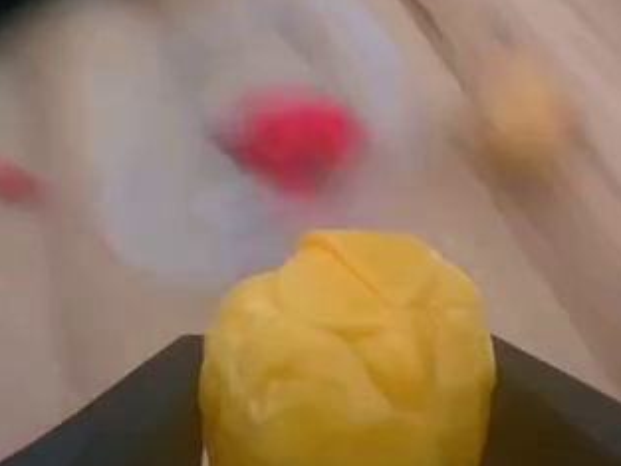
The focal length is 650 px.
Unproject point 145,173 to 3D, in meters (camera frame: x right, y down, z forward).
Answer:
(-0.107, -0.038, 0.413)

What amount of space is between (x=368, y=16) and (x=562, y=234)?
0.190 meters

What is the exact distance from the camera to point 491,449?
3.63 inches

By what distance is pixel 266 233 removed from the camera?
1.181ft

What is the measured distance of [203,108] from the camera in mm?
422

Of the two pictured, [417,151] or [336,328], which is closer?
[336,328]

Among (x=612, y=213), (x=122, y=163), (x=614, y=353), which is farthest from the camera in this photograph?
(x=122, y=163)

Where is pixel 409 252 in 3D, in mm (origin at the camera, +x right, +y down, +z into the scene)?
(15, 3, 100)

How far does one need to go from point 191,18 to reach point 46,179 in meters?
0.156

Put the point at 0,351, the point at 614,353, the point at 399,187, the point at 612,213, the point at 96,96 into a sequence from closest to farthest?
1. the point at 614,353
2. the point at 612,213
3. the point at 399,187
4. the point at 0,351
5. the point at 96,96

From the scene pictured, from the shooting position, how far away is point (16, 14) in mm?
542

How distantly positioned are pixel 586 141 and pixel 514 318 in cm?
9.7

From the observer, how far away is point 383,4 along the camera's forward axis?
40.8 centimetres

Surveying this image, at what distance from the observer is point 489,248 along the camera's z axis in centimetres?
31.2

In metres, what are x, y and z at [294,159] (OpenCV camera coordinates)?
(-0.009, -0.039, 0.346)

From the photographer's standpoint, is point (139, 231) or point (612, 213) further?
point (139, 231)

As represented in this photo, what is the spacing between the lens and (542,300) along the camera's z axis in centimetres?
29.4

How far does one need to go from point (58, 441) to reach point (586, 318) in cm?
26.3

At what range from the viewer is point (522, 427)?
3.28 inches

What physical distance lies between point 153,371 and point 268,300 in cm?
1.9

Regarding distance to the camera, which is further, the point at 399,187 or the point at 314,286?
the point at 399,187

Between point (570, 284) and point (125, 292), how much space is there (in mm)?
240

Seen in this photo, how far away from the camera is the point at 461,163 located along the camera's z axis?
1.110 feet
